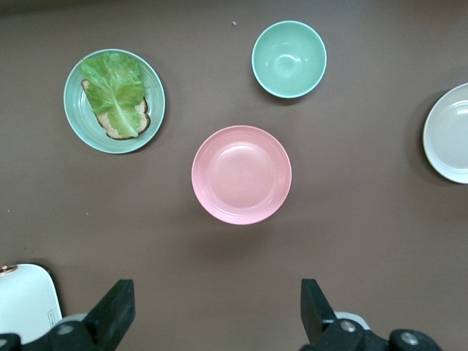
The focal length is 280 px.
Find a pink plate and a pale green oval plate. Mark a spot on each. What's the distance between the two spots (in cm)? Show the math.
Pink plate: at (241, 168), depth ≈ 57.5 cm
Pale green oval plate: at (83, 122), depth ≈ 56.7 cm
Difference in the image plane ≈ 33.1 cm
Depth difference = 57.5 − 56.7 = 0.8 cm
Straight-line distance = √(difference in the image plane² + depth difference²) = √(33.1² + 0.8²) = 33.1 cm
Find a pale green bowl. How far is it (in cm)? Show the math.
Location: (289, 53)
Edge pixels: (289, 20), (289, 97)
Span in the image = 97 − 20 = 77 px
Real span ≈ 13.5 cm
Depth = focal length × real span / span in the image = 280 × 13.5 / 77 = 49.1 cm
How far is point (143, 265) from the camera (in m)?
0.611
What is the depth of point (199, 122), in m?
0.575
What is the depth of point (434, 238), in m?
0.591
